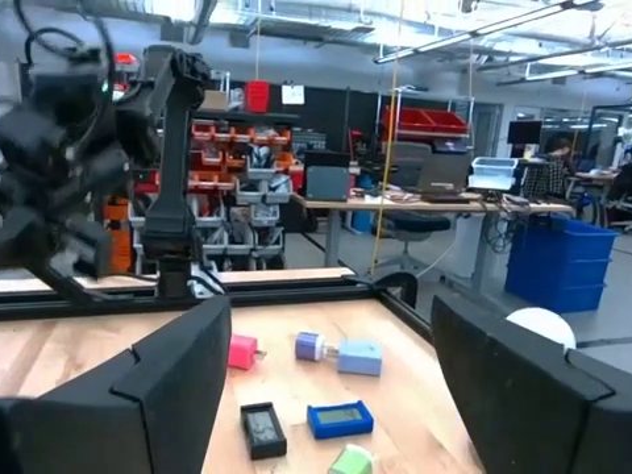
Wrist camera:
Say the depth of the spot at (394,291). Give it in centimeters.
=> 80.2 centimeters.
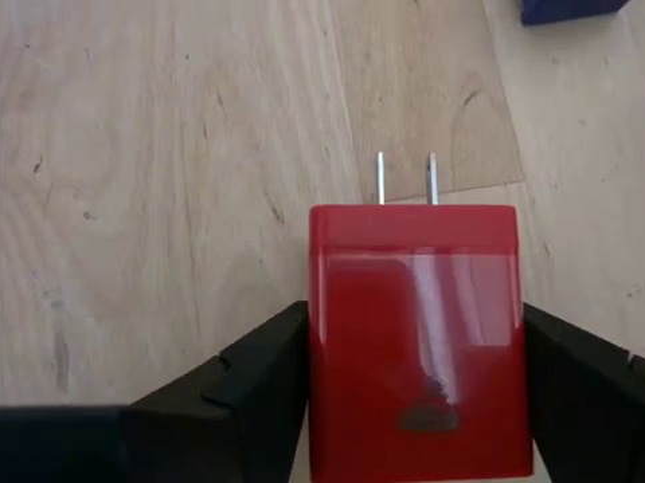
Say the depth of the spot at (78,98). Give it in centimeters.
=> 11.8 centimeters.
